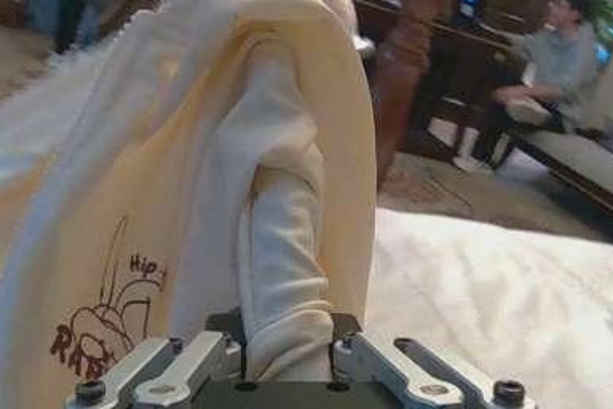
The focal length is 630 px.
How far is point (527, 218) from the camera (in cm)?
337.2
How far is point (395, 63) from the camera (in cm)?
107.8
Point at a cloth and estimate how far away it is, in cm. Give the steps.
Pixel: (564, 59)
Opposite edges: (547, 29), (591, 101)
Size in pixels = √((591 - 547)² + (101 - 29)²) = 84 px
Actual size ≈ 51.6 cm
Depth = focal length · actual size / size in pixels = 630 · 51.6 / 84 = 387.0 cm
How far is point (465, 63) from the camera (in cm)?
380.6
